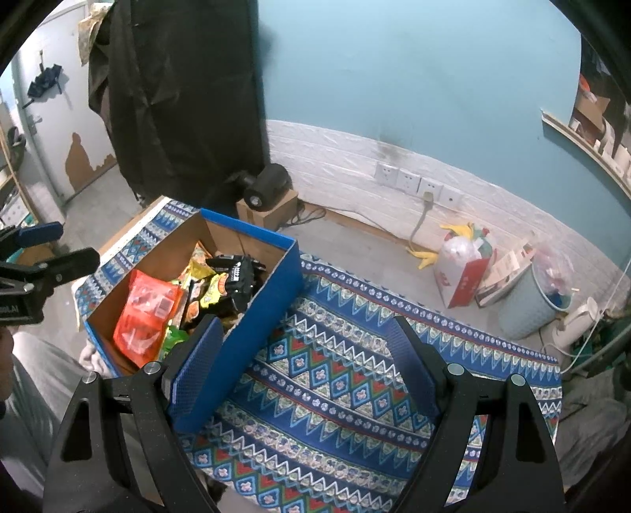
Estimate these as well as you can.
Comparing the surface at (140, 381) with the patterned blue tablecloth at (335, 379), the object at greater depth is the patterned blue tablecloth at (335, 379).
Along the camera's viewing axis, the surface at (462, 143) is 59.2 cm out.
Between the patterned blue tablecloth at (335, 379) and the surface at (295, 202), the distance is 88.1 cm.
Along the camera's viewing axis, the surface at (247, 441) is 25.0 cm out.
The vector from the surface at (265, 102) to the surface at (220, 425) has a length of 105.8 cm.
